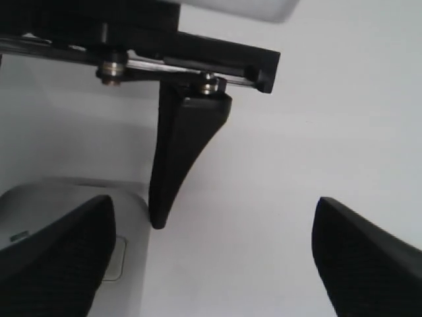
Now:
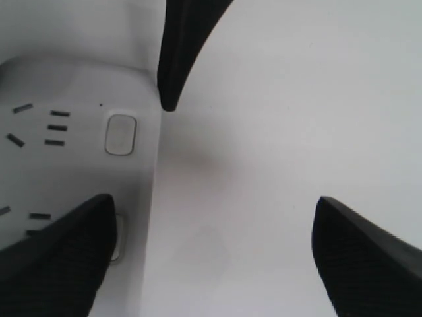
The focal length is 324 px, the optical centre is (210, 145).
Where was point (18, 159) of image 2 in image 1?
hidden
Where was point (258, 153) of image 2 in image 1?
[248, 265]
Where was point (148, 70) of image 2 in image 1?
[141, 184]
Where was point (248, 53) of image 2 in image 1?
[236, 164]
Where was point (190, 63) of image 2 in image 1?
[178, 188]
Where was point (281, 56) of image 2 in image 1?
[267, 165]
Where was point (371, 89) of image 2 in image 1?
[355, 194]
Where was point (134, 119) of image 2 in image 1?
[125, 240]
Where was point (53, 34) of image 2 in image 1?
[56, 156]
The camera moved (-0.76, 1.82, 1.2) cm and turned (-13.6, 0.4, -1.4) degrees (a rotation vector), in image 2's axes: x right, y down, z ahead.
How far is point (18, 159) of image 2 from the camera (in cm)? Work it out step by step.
Same point in image 1: hidden, so can't triangulate
Depth ≈ 13.1 cm
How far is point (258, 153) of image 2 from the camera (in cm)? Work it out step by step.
Same point in image 1: (248, 265)
Lens distortion: small
With the camera's turn undone = (248, 265) rotated by (13.6, -0.4, 1.4) degrees = (242, 184)
Parallax in y = 184 - 153 = 31 px
Pixels from centre = 184 - 145 = 39 px
Depth = (focal length · move down - pixels from centre · move ahead) / parallax = (324 · 1.82 - 39 · 1.2) / 31 = (589.68 - 46.8) / 31 = 542.88 / 31 = 17.5 cm
